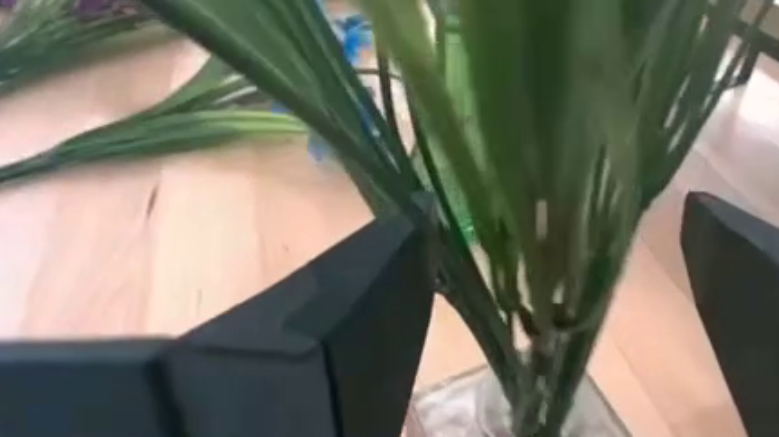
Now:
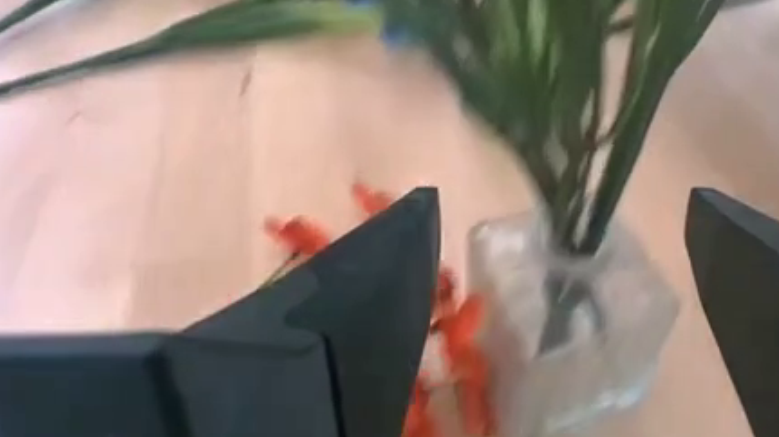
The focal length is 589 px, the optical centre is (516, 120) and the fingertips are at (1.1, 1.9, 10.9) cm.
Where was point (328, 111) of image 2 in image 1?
[244, 234]
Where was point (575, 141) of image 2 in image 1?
[539, 314]
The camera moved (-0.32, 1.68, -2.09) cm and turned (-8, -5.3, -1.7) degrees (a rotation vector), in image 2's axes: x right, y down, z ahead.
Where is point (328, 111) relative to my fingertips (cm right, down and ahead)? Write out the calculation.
Same point in image 1: (244, 234)
Lens distortion: small
Corrected for the turn = (244, 234) rotated by (8, 5.3, 1.7) degrees = (309, 141)
Shift in y = 141 - 111 = 30 px
Pixels from centre = 141 - 120 = 21 px
Depth = (focal length · move down - pixels from centre · move ahead) / shift = (589 · 1.68 - 21 · (-2.09)) / 30 = (989.52 - (-43.89)) / 30 = 1033.41 / 30 = 34.4 cm
Right of the camera = (x - centre x) · depth / focal length = (328 - 516) · 34.4 / 589 = -11.0 cm
Down from the camera = (y - centre y) · depth / focal length = (111 - 120) · 34.4 / 589 = -0.5 cm
From the fingertips = (right, down, depth) - fingertips = (-11.0, -0.5, 34.4) - (1.1, 1.9, 10.9) = (-12.1, -2.4, 23.5) cm
Between the fingers? no
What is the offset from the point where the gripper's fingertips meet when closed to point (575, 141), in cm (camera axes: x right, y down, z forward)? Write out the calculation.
Same point in image 1: (539, 314)
Lens distortion: small
Corrected for the turn = (539, 314) rotated by (8, 5.3, 1.7) degrees = (588, 229)
Shift in y = 229 - 141 = 88 px
Pixels from centre = 229 - 120 = 109 px
Depth = (focal length · move down - pixels from centre · move ahead) / shift = (589 · 1.68 - 109 · (-2.09)) / 88 = (989.52 - (-227.81)) / 88 = 1217.33 / 88 = 13.8 cm
Right of the camera = (x - centre x) · depth / focal length = (575 - 516) · 13.8 / 589 = 1.4 cm
Down from the camera = (y - centre y) · depth / focal length = (141 - 120) · 13.8 / 589 = 0.5 cm
From the fingertips = (right, down, depth) - fingertips = (1.4, 0.5, 13.8) - (1.1, 1.9, 10.9) = (0.3, -1.4, 2.9) cm
Between the fingers? no
